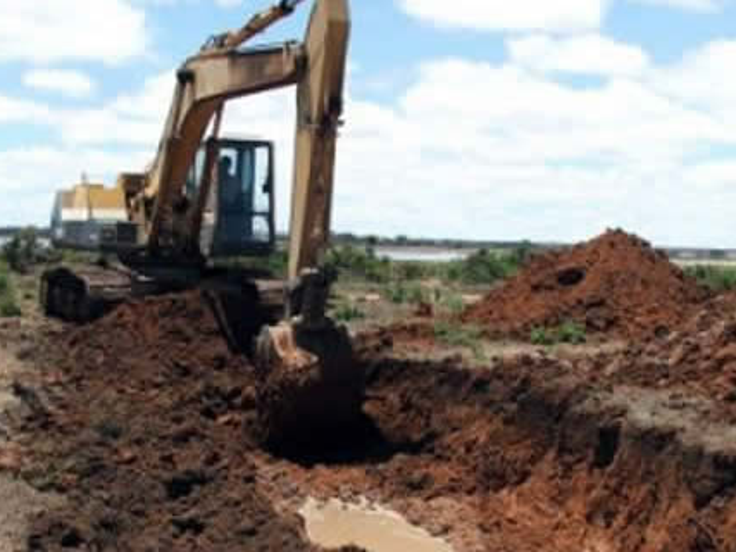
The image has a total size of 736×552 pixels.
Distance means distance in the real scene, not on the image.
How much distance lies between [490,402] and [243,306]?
6097 mm

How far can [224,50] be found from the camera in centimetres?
1875

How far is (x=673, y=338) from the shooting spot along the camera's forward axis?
1574 cm

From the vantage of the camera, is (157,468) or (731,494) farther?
(157,468)

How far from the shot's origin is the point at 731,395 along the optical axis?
40.6 ft

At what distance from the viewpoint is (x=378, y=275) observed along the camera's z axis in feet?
156

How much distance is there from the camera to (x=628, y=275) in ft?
72.2

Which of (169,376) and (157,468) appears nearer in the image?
(157,468)

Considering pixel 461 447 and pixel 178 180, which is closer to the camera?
pixel 461 447

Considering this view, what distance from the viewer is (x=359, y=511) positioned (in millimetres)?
12764

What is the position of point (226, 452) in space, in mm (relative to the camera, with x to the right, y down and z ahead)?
(-1450, 1813, 13869)

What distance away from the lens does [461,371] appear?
629 inches

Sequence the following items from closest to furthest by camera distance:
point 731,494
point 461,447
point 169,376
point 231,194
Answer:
1. point 731,494
2. point 461,447
3. point 169,376
4. point 231,194

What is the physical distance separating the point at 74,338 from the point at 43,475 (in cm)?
886

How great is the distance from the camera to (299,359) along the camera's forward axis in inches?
532

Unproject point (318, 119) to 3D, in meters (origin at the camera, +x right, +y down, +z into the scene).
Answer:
(-0.53, -1.65, 14.34)

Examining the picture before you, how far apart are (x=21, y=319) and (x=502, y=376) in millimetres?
14099

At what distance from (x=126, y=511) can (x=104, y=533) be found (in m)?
0.91

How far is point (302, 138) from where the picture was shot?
14859 millimetres

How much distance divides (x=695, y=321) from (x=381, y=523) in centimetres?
536

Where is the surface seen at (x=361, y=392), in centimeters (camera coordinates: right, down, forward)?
(-7, 120, 1405)

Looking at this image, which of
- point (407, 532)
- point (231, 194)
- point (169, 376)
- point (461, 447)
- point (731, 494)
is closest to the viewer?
point (731, 494)

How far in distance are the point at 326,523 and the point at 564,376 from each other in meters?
3.48
